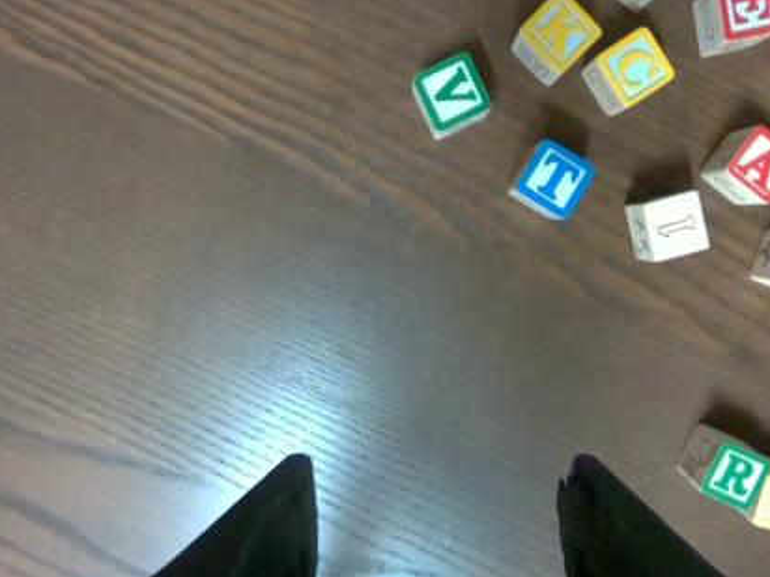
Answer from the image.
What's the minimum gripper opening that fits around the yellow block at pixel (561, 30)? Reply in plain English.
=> About 3.0 cm across.
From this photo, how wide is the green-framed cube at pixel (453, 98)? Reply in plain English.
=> That'd be about 3.2 cm.
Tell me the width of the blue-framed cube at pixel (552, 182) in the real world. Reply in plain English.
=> I'd estimate 3.2 cm.
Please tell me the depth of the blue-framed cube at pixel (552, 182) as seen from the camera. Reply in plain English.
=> Roughly 29.9 cm from the viewpoint.
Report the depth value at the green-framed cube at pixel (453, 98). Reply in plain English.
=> Close to 29.4 cm.
